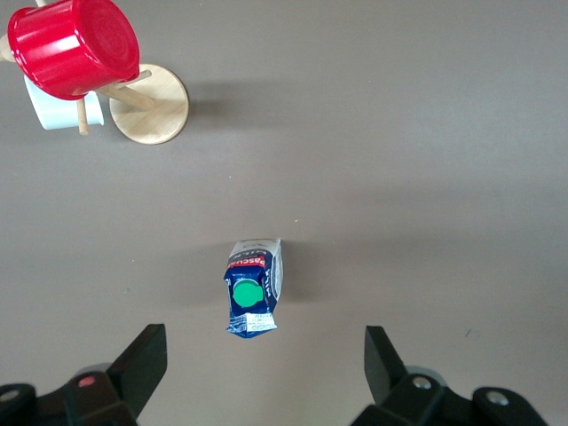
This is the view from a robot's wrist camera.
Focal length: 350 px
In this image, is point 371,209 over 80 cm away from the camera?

No.

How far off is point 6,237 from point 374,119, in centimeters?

66.5 cm.

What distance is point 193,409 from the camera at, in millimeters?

653 mm.

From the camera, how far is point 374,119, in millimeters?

567 mm.

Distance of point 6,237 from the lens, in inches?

23.4 in.

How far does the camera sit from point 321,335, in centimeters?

63.0 cm.

